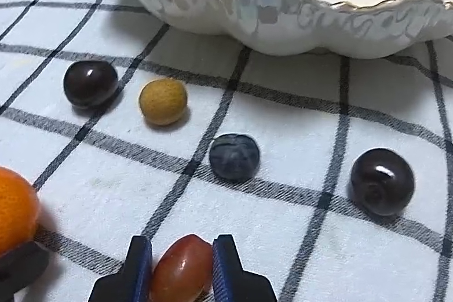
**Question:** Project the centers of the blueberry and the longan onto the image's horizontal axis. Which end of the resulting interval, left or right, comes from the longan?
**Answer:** left

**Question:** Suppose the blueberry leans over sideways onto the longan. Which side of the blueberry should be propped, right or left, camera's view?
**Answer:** left

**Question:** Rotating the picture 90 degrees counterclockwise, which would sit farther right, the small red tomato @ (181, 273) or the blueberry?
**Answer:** the small red tomato

